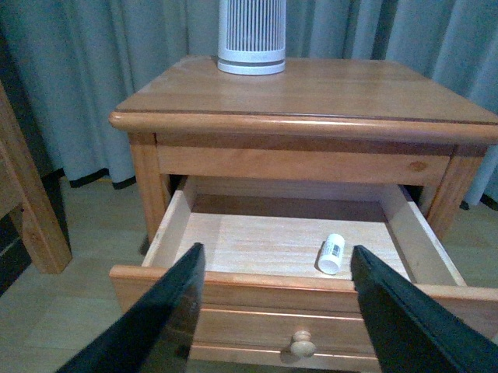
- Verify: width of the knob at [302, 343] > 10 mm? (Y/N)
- Y
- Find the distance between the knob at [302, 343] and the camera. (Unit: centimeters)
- About 30.4 cm
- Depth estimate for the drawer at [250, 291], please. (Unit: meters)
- About 0.285 m
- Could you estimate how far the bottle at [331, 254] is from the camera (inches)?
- About 16.4 in
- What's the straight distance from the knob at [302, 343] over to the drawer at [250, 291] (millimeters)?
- About 79 mm
